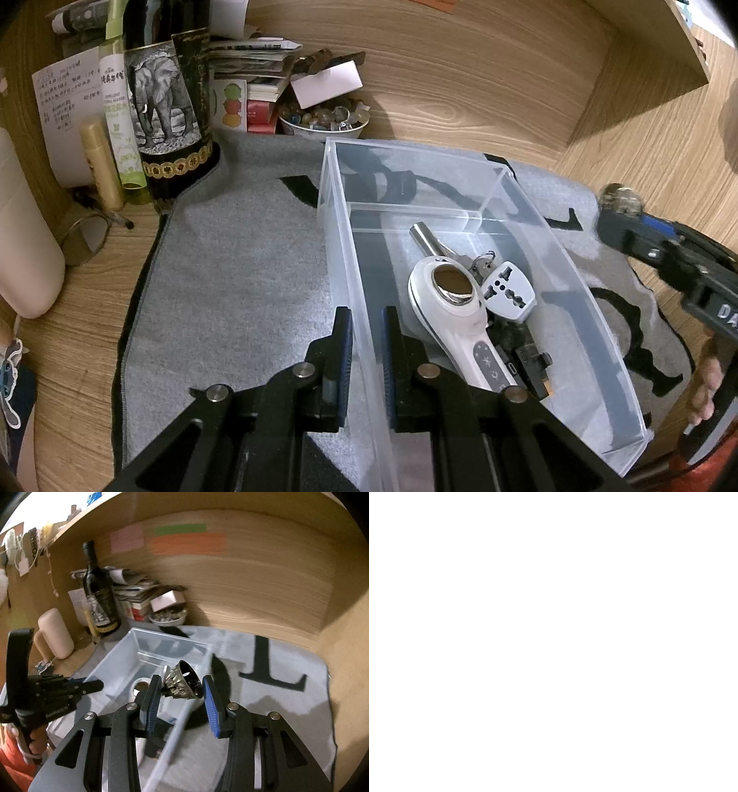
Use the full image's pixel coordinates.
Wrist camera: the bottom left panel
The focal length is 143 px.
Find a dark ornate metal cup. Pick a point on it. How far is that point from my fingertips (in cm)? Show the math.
Where the fingertips would meet: at (182, 684), depth: about 12.9 cm
Dark ornate metal cup: at (185, 684), depth: about 10.9 cm
Ahead = object depth - fingertip depth = 10.9 - 12.9 = -2.0 cm
Right of the fingertips: about 0.2 cm
Down from the fingertips: about -0.6 cm
Distance = sqrt(ahead^2 + right^2 + down^2) = sqrt((-2.0)^2 + 0.2^2 + (-0.6)^2) = 2.1 cm
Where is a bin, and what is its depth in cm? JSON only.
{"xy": [120, 654], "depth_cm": 25.2}
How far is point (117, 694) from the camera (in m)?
0.242
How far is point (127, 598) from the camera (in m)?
0.347
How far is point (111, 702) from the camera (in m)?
0.227
